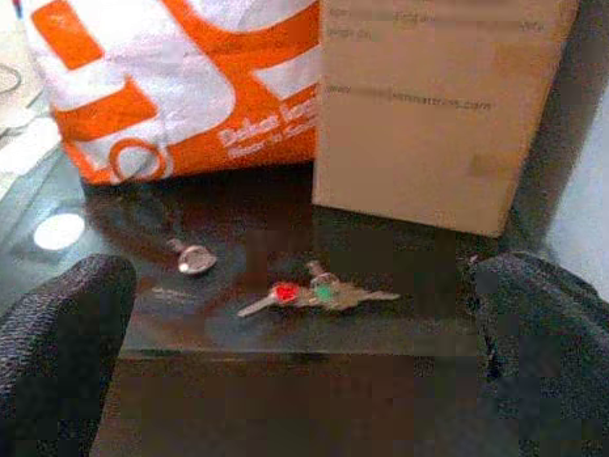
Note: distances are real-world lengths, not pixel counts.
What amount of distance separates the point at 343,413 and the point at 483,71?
0.949 feet

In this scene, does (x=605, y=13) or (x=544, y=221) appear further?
(x=544, y=221)

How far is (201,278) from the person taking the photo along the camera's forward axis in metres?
0.447

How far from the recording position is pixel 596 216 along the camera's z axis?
437 mm

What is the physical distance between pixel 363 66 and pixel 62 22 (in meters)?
0.261

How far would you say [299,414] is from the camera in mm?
442

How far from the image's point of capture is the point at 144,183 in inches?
21.68

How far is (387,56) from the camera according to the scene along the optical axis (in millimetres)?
410

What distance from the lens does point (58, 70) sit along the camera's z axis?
46.9 centimetres

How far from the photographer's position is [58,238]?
0.483 metres

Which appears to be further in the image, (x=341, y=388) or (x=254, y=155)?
(x=254, y=155)

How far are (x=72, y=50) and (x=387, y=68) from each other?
0.273 metres

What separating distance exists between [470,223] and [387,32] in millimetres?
190

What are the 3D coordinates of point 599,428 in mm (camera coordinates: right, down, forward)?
(38, 26, 71)

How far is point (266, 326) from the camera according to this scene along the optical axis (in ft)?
1.336

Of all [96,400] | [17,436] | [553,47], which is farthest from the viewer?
[553,47]

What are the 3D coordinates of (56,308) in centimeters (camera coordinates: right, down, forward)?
(-3.4, 1.1, 7.1)

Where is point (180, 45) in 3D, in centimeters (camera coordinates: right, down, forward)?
(-10.7, -15.7, 44.6)

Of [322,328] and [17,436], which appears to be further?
[322,328]

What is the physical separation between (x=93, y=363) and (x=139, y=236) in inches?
16.84

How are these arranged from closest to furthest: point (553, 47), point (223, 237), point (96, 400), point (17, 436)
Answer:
point (17, 436)
point (96, 400)
point (553, 47)
point (223, 237)

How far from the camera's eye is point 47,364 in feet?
0.215
